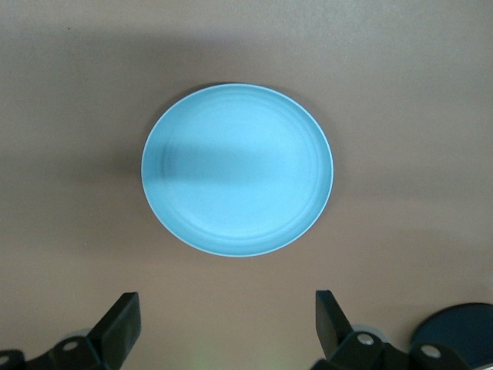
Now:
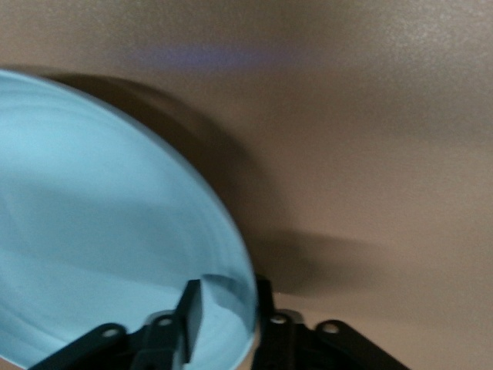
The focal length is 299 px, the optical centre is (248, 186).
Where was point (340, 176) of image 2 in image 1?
[345, 118]
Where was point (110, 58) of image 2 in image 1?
[256, 79]
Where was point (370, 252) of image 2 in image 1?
[359, 151]
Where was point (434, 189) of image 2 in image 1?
[380, 119]
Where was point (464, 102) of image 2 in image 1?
[385, 86]
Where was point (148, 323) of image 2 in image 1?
on the gripper
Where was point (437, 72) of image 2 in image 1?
[375, 76]
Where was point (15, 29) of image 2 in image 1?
[216, 70]
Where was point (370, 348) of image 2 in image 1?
on the gripper
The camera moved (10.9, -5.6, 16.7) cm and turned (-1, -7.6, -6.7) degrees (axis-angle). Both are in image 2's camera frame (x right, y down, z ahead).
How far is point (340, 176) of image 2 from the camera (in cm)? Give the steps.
In image 1: (345, 118)
Lens distortion: small
With the camera's turn undone = (345, 118) rotated by (1, 7.6, 6.7) degrees = (400, 123)
Disparity in x = 400 - 340 = 60 px
Pixels from centre = 400 - 248 = 152 px
Depth = (focal length * move right - pixels from centre * move ahead) / disparity = (299 * 10.9 - 152 * 16.7) / 60 = (3259.1 - 2538.4) / 60 = 720.7 / 60 = 12.0 cm
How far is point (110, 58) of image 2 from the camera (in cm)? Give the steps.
In image 1: (256, 79)
Lens distortion: small
With the camera's turn undone = (256, 79) rotated by (1, 7.6, 6.7) degrees = (309, 75)
Disparity in x = 309 - 110 = 199 px
Pixels from centre = 309 - 248 = 61 px
Depth = (focal length * move right - pixels from centre * move ahead) / disparity = (299 * 10.9 - 61 * 16.7) / 199 = (3259.1 - 1018.7) / 199 = 2240.4 / 199 = 11.3 cm
